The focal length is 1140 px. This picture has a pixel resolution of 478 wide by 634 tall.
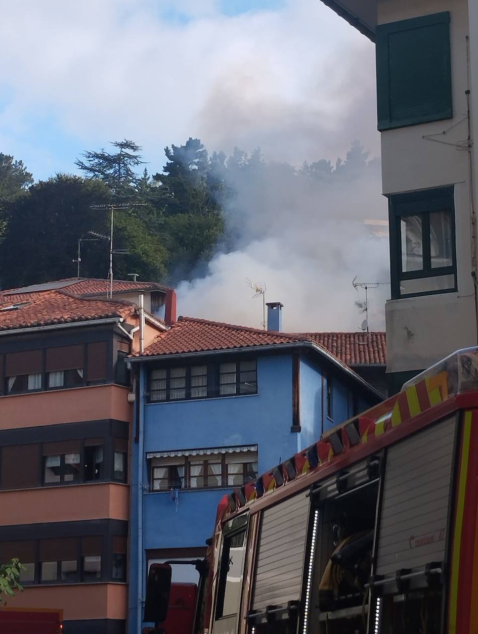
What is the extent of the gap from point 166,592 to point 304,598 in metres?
3.03

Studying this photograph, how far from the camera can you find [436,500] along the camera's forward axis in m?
4.58

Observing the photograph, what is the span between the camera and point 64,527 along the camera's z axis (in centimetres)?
3426

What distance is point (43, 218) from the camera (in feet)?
239

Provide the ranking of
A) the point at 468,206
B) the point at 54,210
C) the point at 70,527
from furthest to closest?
the point at 54,210
the point at 70,527
the point at 468,206

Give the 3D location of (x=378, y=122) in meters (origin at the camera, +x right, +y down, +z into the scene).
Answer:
(2.10, -2.94, 17.20)

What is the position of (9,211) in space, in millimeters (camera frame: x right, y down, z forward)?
(-14811, -6817, 73771)

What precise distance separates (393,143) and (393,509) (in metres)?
12.6

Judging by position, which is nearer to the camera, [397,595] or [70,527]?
[397,595]

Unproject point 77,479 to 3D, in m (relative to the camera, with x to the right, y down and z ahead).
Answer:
(-4.92, 4.94, 34.85)

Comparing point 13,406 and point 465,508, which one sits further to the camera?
point 13,406

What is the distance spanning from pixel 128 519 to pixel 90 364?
16.4 feet

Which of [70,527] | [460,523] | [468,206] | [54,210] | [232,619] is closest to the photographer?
[460,523]

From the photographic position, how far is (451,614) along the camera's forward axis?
4.27 meters

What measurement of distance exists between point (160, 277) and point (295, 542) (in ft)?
227

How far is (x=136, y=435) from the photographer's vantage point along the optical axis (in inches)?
1393

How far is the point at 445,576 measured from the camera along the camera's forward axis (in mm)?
4328

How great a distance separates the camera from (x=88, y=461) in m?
34.8

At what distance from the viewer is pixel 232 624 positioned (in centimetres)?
774

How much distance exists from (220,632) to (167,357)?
2735 centimetres

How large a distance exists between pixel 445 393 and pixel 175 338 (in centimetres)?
3275

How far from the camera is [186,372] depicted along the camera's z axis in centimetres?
3590

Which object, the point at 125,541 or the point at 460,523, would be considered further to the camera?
the point at 125,541
